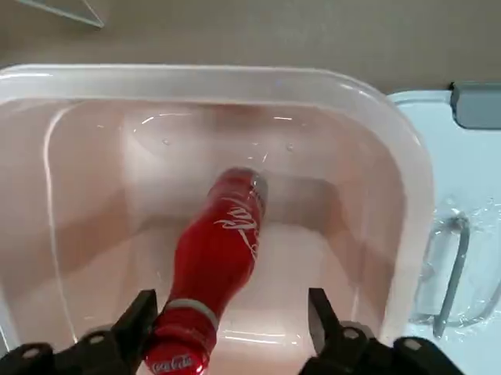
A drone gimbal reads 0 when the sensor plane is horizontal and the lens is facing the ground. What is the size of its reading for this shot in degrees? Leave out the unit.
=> 18
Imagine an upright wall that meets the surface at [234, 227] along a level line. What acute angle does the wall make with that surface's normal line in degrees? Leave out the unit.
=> 80
